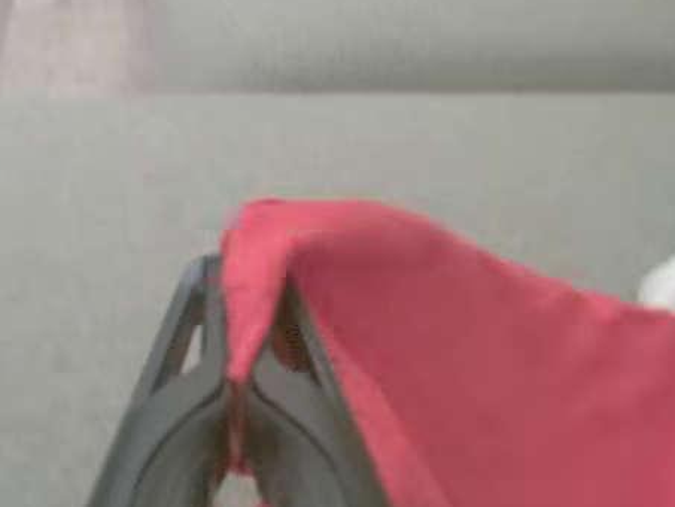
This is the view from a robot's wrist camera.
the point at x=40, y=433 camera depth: 0.226 metres.
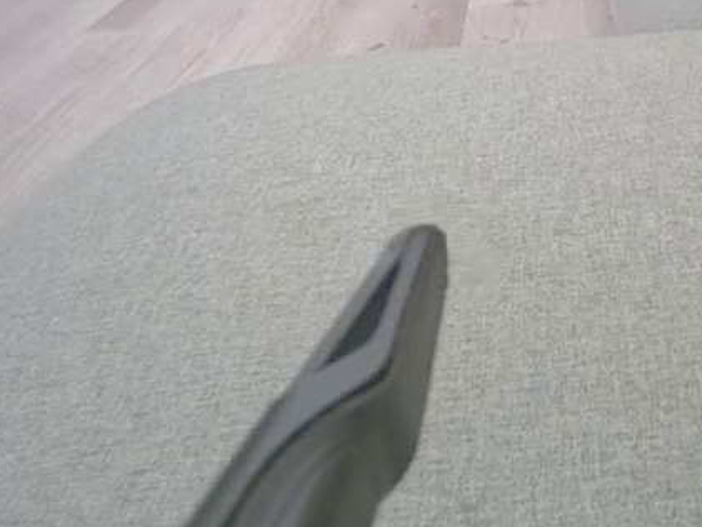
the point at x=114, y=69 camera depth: 1.553 metres.
